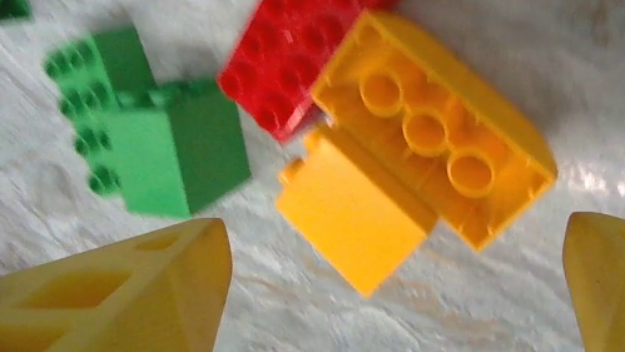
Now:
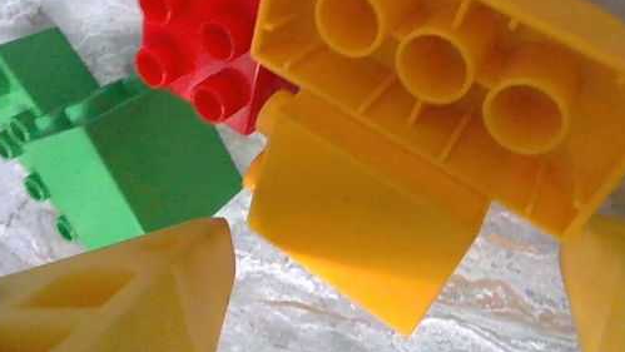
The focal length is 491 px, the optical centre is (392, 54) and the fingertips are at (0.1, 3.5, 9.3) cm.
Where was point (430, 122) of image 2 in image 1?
[414, 163]
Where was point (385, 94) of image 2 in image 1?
[390, 140]
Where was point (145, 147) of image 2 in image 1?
[200, 135]
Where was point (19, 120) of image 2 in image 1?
[93, 90]
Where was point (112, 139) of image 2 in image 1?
[182, 125]
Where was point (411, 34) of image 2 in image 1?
[416, 110]
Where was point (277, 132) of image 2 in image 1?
[320, 148]
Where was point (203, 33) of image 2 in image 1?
[279, 72]
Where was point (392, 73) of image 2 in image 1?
[398, 127]
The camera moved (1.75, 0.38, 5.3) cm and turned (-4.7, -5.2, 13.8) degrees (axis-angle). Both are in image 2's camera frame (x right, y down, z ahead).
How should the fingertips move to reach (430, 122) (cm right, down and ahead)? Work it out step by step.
In image 1: (414, 163)
Lens distortion: small
Without the rotation = (414, 163) rotated by (4.7, 5.2, -13.8) degrees = (478, 109)
Disparity in x = 478 - 430 = 48 px
Pixels from centre = 478 - 392 = 86 px
Depth = (focal length · move right - pixels from centre · move ahead) / disparity = (491 · 1.75 - 86 · 5.3) / 48 = (859.25 - 455.8) / 48 = 403.45 / 48 = 8.4 cm
Right of the camera = (x - centre x) · depth / focal length = (430 - 392) · 8.4 / 491 = 0.7 cm
Down from the camera = (y - centre y) · depth / focal length = (122 - 54) · 8.4 / 491 = 1.2 cm
Offset = (right, down, depth) - fingertips = (0.7, 1.2, 8.4) - (0.1, 3.5, 9.3) = (0.6, -2.3, -0.9) cm
Is that point where the fingertips would close? no
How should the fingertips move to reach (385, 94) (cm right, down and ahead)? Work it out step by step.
In image 1: (390, 140)
Lens distortion: small
Without the rotation = (390, 140) rotated by (4.7, 5.2, -13.8) degrees = (450, 92)
Disparity in x = 450 - 385 = 65 px
Pixels from centre = 450 - 392 = 58 px
Depth = (focal length · move right - pixels from centre · move ahead) / disparity = (491 · 1.75 - 58 · 5.3) / 65 = (859.25 - 307.4) / 65 = 551.85 / 65 = 8.5 cm
Right of the camera = (x - centre x) · depth / focal length = (385 - 392) · 8.5 / 491 = -0.1 cm
Down from the camera = (y - centre y) · depth / focal length = (94 - 54) · 8.5 / 491 = 0.7 cm
Offset = (right, down, depth) - fingertips = (-0.1, 0.7, 8.5) - (0.1, 3.5, 9.3) = (-0.2, -2.8, -0.8) cm
Is that point where the fingertips would close? no
